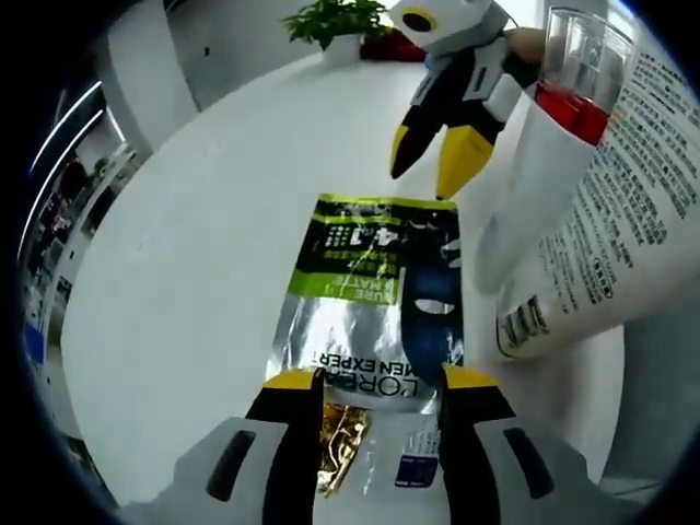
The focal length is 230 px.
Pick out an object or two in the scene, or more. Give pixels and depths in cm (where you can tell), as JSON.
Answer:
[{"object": "white table", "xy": [186, 263], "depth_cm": 18.0}, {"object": "potted plant", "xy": [334, 22]}, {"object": "big white bottle", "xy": [596, 208]}]

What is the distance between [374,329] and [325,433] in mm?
72

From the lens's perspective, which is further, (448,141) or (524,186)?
(448,141)

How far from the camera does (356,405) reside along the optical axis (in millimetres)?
117

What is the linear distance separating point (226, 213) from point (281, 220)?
0.256ft

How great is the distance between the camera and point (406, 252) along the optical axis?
0.16 metres

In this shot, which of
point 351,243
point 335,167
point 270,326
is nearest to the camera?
point 270,326

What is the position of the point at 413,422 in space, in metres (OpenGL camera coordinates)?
(0.023, -0.087, -0.109)

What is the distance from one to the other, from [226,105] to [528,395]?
3.094ft

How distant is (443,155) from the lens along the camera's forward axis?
12.6 centimetres

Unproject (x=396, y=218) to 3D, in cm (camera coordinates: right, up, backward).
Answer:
(1.9, 4.1, -18.1)

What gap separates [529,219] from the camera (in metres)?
0.08

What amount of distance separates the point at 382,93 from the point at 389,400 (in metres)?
0.47

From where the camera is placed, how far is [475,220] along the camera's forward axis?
178 mm

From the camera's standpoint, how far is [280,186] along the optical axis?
0.714 ft

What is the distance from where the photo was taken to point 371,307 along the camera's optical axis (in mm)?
144

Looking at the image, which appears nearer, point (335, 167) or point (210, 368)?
point (210, 368)

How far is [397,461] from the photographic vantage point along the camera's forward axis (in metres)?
0.10
